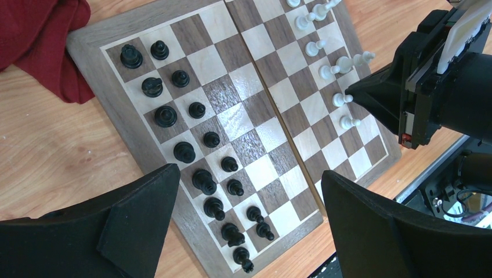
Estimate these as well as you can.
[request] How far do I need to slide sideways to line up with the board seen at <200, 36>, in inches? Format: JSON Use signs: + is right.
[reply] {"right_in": -1.9}
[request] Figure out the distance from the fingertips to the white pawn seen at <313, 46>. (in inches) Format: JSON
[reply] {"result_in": 7.5}
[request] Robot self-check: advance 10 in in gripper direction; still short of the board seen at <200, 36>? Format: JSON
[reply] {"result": false}
